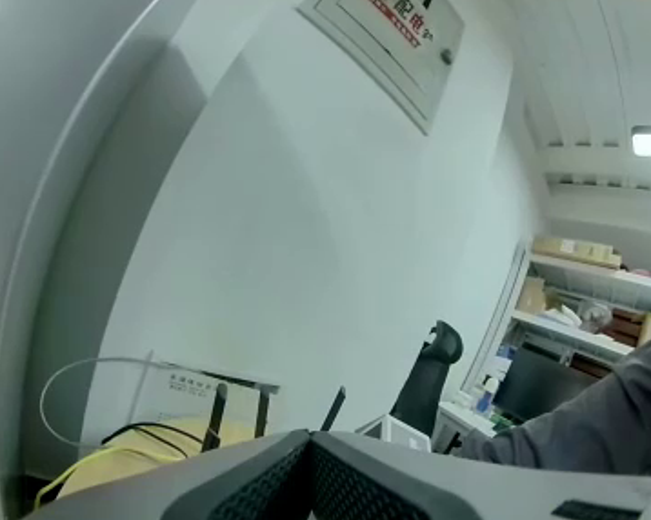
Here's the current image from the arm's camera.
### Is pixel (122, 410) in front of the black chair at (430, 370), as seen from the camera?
yes

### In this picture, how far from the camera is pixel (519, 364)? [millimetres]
1353 millimetres

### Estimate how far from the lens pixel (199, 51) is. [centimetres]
57.6 centimetres

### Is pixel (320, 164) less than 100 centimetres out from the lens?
yes

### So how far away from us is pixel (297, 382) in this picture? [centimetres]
65.7 centimetres

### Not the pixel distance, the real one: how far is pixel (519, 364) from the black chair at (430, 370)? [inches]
27.7 inches

